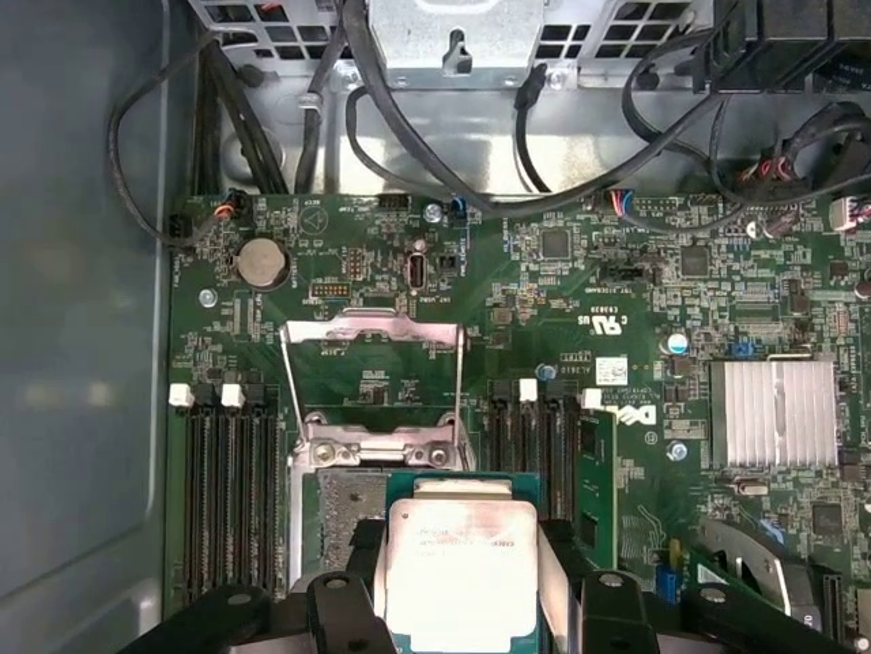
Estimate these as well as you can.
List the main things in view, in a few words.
motherboard, processor, finned heatsink, coin battery, memory slots, cables, gripper

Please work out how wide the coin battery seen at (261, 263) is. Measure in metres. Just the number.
0.021

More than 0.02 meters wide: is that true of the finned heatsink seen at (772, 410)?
Yes.

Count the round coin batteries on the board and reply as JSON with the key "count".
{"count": 1}

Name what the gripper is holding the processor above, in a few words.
a green circuit board

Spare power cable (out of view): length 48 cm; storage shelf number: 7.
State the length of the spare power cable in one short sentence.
The spare power cable is 48 cm long.

